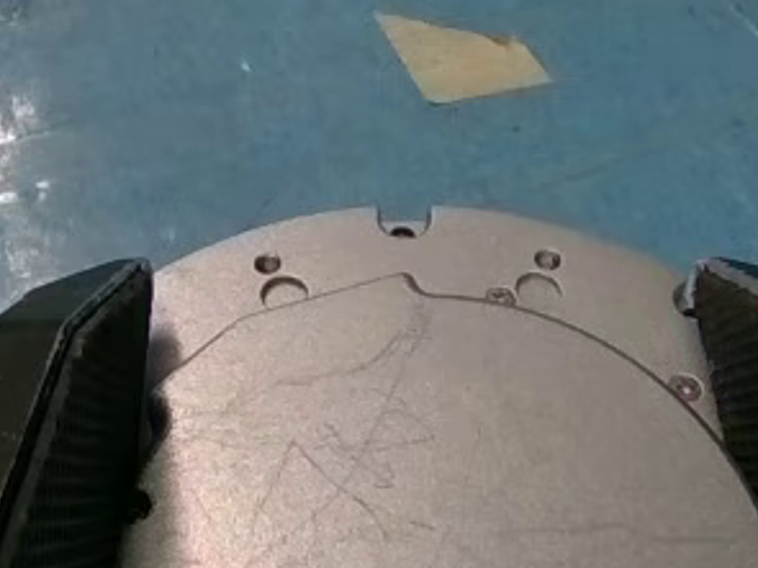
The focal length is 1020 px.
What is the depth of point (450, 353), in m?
0.10
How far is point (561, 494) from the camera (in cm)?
8.5
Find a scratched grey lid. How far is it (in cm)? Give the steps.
Location: (448, 566)
Opposite edges: (152, 511), (754, 511)
Apparent span = 754 - 152 = 602 px
Actual span ≈ 4.9 cm
Depth = focal length · actual span / apparent span = 1020 · 4.9 / 602 = 8.3 cm
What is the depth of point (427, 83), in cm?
19.1
